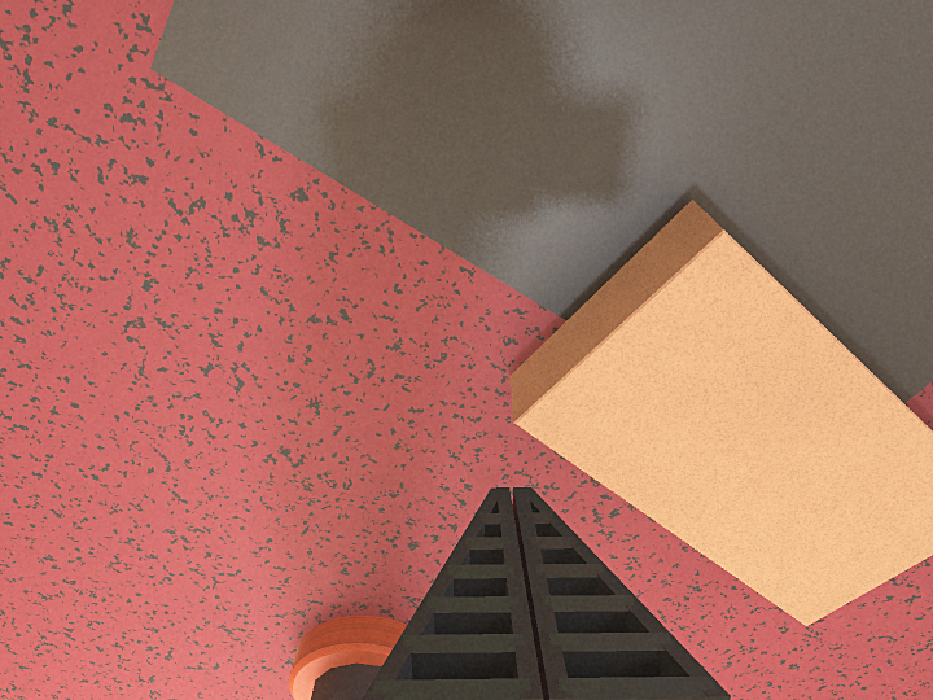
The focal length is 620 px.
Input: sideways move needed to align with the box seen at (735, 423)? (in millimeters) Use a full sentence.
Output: Measured sideways from the fingers, the position of the box seen at (735, 423) is 99 millimeters right.
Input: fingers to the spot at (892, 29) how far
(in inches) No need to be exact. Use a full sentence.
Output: From the fingertips, the distance to the spot at (892, 29) comes to 8 inches.
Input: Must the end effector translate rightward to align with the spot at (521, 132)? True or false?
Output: true
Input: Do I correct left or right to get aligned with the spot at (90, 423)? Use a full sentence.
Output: Relative to the gripper, the spot at (90, 423) is on the left.
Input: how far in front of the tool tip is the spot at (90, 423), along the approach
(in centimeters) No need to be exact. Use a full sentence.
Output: The forward distance from the fingertips along the tool axis to the spot at (90, 423) is 15 centimeters.
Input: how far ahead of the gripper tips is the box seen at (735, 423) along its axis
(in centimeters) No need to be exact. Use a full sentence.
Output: Looking down the gripper's axis, the fingertips are behind the box seen at (735, 423) by 10 centimeters.
